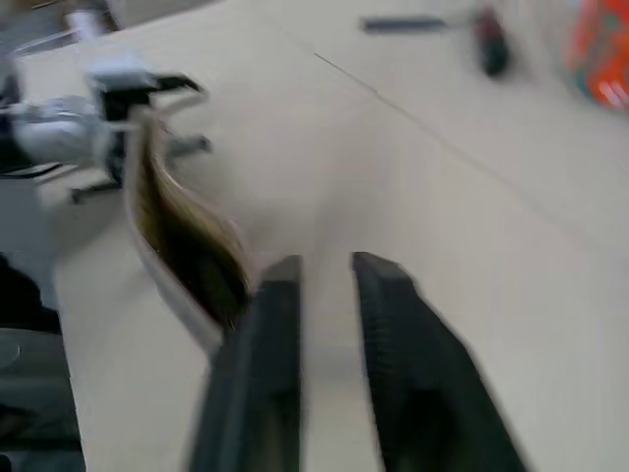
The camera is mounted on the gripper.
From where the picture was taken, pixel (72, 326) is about 31.7 cm away.
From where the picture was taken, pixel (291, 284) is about 7.7 cm away.
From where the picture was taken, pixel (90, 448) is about 26.1 cm away.
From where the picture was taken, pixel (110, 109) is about 32.9 cm away.
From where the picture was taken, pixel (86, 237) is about 37.7 cm away.
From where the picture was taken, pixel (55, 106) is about 36.6 cm away.
